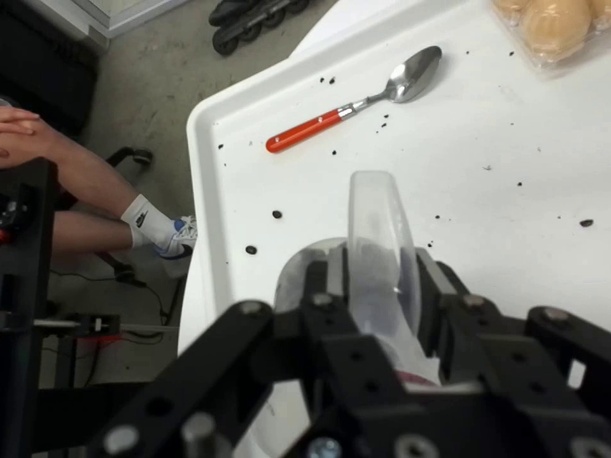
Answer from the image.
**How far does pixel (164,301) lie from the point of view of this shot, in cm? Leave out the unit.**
152.2

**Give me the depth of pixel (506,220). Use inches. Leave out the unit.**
15.0

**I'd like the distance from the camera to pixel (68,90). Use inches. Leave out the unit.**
81.0

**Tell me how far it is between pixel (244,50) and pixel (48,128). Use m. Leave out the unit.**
0.856

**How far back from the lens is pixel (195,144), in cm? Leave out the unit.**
53.2

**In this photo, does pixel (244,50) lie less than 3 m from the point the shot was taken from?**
Yes.

